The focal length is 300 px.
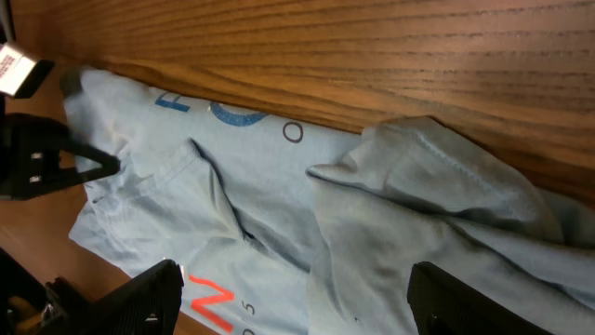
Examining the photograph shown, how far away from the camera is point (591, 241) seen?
13.2cm

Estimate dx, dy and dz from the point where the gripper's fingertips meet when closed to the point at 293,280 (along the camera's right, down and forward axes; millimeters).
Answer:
(-1, 51, 131)

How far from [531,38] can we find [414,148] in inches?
2.64

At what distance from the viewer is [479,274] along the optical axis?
0.149 metres

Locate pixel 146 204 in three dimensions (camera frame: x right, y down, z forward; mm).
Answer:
(-143, 37, 290)

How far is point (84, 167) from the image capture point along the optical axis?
0.978 feet

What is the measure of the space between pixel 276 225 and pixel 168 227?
124 mm

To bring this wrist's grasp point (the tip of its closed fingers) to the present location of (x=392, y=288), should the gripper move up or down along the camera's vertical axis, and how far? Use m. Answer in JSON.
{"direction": "down", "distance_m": 0.034}

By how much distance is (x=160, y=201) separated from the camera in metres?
0.280

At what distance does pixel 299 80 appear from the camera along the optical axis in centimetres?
19.2

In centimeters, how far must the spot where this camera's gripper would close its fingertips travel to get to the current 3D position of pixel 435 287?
4.1

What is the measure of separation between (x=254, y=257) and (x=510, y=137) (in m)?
0.187

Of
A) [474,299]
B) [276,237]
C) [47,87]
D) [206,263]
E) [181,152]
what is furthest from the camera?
[47,87]

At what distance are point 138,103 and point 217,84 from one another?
0.236 feet

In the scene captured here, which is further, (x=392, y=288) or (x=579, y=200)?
(x=392, y=288)

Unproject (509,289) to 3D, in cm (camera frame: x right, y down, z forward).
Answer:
(10.4, 6.0, 14.5)

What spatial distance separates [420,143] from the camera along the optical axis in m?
0.156

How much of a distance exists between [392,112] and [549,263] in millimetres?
101

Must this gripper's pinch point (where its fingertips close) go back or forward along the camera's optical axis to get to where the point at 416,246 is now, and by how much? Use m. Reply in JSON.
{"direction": "forward", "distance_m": 0.065}

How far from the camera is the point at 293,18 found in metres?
0.184

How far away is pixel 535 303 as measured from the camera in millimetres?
141

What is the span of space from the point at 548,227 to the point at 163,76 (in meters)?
0.280

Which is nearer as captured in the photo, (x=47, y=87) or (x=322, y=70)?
(x=322, y=70)

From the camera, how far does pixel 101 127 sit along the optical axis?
290 mm

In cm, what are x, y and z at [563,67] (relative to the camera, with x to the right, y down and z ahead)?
(11.4, -4.2, 12.6)

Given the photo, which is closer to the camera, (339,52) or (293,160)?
(339,52)

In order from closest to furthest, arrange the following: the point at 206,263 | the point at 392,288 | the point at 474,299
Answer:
the point at 474,299 < the point at 392,288 < the point at 206,263
